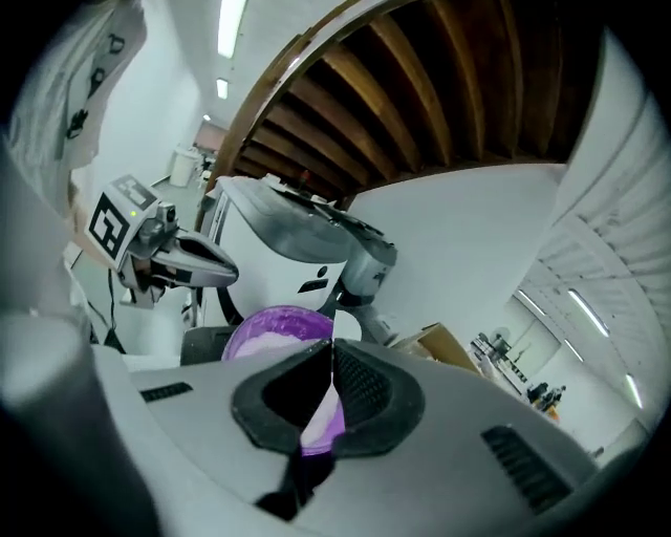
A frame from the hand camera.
closer to camera: pixel 259,319 or pixel 397,273?
Pixel 259,319

Pixel 268,165: how much farther than pixel 450,248?
Approximately 0.227 m

What is the distance between the camera and pixel 334,174?
Approximately 1.583 m

